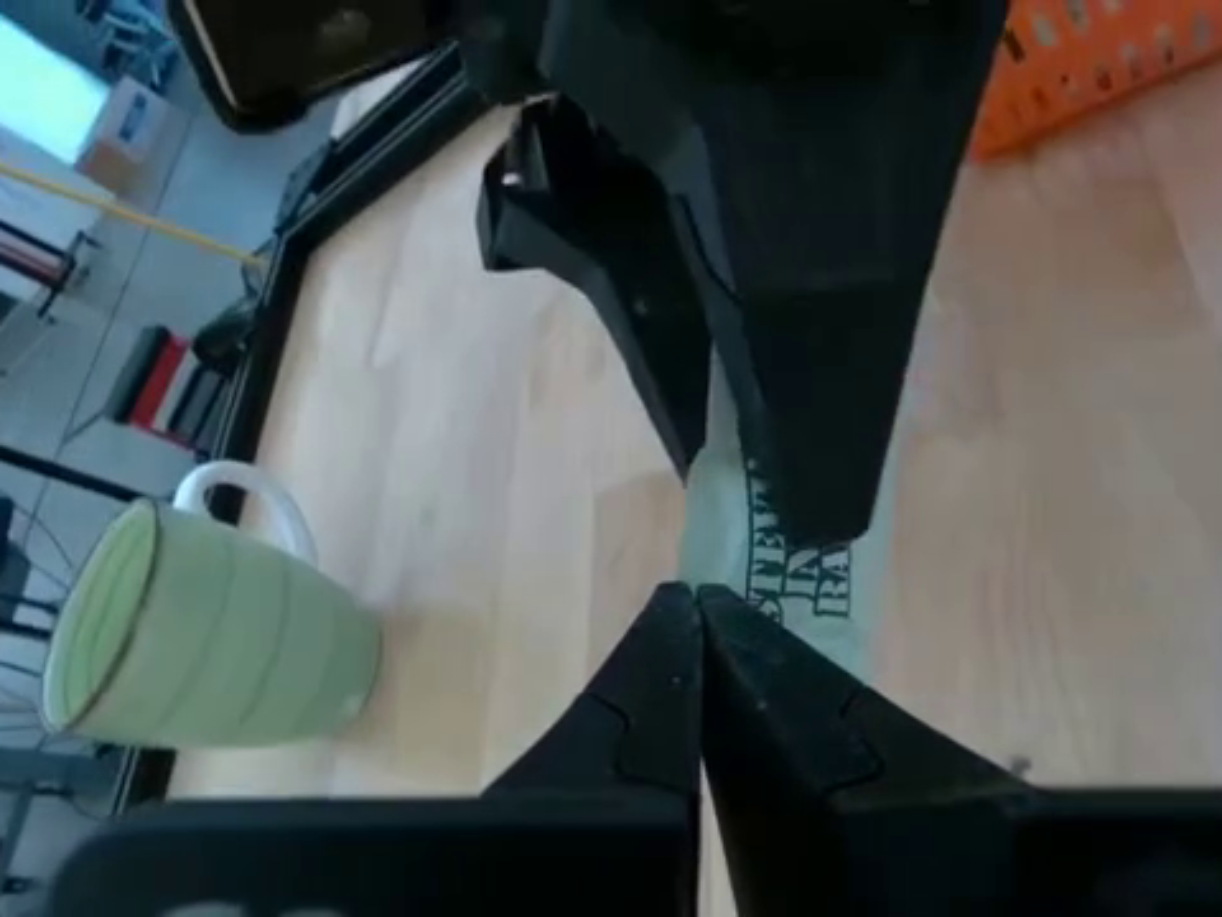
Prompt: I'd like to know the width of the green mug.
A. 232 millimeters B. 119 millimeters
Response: B

